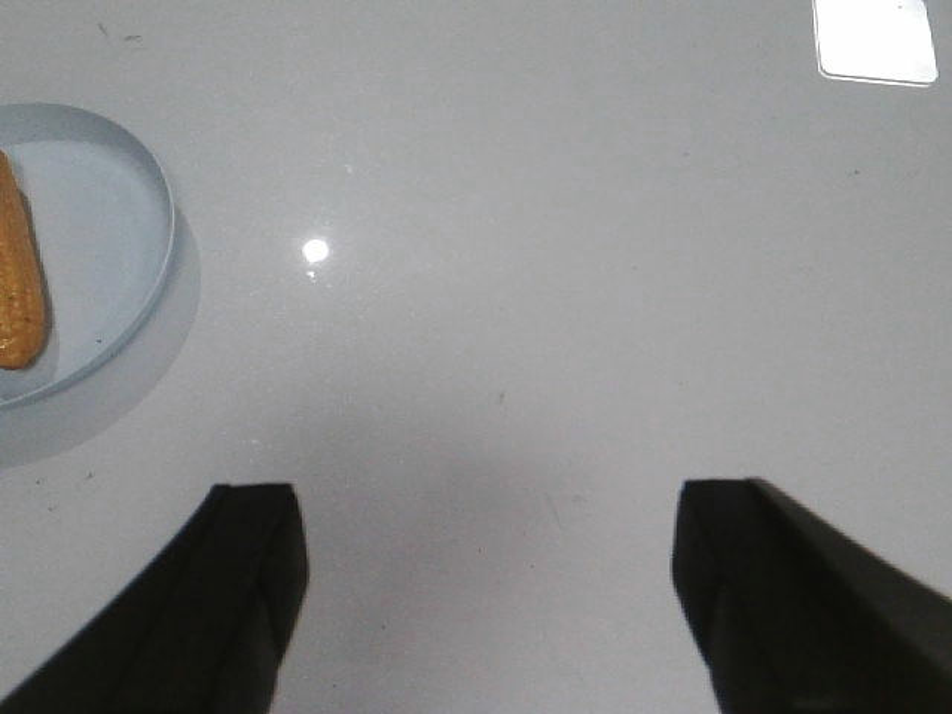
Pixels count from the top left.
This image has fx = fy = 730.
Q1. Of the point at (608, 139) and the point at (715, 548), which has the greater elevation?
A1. The point at (715, 548) is higher.

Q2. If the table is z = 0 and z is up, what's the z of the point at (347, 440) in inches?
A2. It's 0.0 inches up.

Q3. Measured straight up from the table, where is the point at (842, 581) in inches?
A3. It's 10.5 inches up.

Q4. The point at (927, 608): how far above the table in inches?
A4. Its height is 10.7 inches.

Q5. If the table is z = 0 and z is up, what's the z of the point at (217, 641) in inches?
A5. It's 10.5 inches up.

